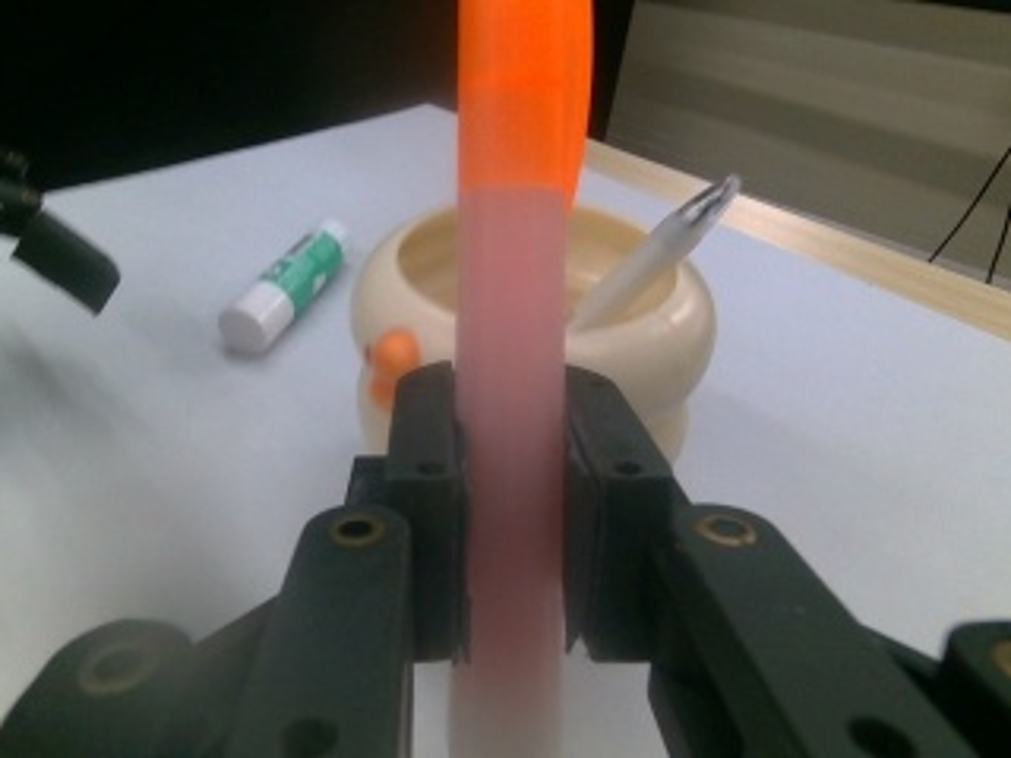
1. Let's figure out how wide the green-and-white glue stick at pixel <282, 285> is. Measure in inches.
1.0in
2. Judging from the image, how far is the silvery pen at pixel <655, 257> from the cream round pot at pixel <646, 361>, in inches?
1.2in
